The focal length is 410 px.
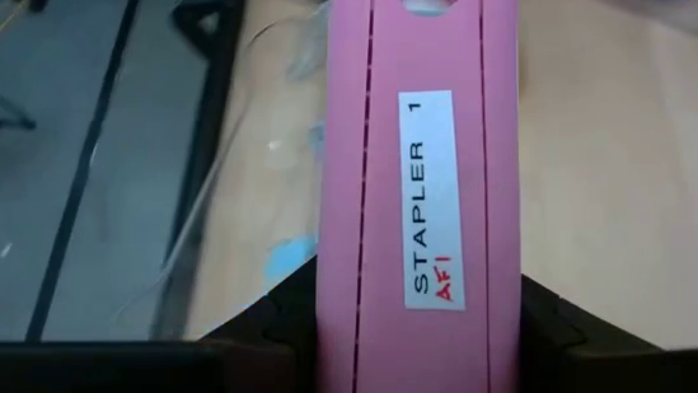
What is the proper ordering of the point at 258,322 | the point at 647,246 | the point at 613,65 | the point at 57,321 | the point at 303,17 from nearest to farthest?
the point at 258,322 < the point at 647,246 < the point at 613,65 < the point at 303,17 < the point at 57,321

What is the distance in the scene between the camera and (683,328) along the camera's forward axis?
0.248 metres

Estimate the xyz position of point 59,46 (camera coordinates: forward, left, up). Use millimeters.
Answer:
(2019, 1418, 735)

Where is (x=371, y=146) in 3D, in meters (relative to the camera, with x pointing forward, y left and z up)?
(0.071, -0.004, 0.009)

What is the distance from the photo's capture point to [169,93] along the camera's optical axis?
5.306 ft

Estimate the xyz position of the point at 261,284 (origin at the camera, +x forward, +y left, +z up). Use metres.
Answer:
(0.340, 0.072, -0.072)

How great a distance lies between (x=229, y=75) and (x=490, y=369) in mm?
419

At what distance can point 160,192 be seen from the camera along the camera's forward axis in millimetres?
1442

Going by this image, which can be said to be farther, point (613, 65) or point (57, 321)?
point (57, 321)

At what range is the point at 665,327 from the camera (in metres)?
0.251

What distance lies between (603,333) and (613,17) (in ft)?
1.204

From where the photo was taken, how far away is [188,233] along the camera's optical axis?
0.371 meters

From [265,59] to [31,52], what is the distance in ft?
7.550

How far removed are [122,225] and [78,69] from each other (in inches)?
37.56

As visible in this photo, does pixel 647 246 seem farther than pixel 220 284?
No

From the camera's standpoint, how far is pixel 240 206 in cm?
37.2

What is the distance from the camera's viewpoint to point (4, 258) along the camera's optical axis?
5.182ft

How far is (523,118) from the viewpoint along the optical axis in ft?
1.066

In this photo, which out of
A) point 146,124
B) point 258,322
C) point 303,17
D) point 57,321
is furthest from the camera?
point 146,124

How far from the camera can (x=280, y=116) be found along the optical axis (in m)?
0.395

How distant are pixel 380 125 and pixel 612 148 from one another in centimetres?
29.6

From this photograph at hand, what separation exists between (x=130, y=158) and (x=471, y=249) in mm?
1706
